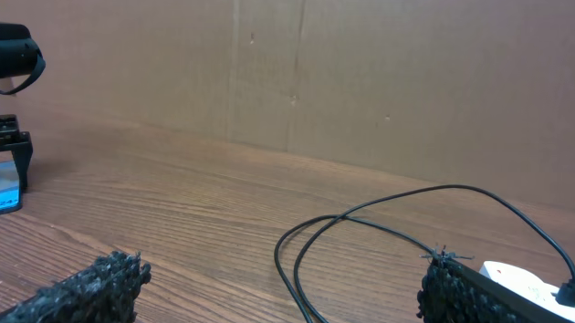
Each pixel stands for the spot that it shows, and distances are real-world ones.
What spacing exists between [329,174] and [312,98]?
0.525 ft

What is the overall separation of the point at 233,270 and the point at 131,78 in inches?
23.29

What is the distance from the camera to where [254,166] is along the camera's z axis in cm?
58.6

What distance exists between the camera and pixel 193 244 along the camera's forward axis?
0.37 m

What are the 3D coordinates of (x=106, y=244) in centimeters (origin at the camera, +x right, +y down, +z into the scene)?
(-21.9, 10.1, 35.5)

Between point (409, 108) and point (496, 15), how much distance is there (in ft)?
0.63

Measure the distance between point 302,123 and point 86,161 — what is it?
42.3cm

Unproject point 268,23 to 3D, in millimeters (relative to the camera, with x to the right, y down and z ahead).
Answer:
(-37, -274, 583)

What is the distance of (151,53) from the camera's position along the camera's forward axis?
26.62 inches

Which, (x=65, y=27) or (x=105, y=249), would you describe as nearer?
(x=105, y=249)

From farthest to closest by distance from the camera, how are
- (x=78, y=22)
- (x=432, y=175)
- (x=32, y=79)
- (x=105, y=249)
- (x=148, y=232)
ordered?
(x=78, y=22)
(x=432, y=175)
(x=32, y=79)
(x=148, y=232)
(x=105, y=249)

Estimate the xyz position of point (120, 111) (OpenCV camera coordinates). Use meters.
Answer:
(-0.432, -0.129, 0.761)

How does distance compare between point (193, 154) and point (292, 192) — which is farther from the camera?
point (193, 154)

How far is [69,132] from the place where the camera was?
65.3cm

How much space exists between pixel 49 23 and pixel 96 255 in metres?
0.70

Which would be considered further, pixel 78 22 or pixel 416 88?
pixel 78 22

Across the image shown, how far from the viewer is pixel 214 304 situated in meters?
0.30

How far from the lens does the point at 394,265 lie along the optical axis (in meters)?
0.38

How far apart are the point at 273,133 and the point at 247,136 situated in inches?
2.49

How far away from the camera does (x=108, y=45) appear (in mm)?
700

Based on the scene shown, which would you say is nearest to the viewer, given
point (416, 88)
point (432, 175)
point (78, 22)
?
point (416, 88)

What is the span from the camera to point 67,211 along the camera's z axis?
0.40 metres

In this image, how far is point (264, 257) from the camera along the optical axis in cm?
36.4
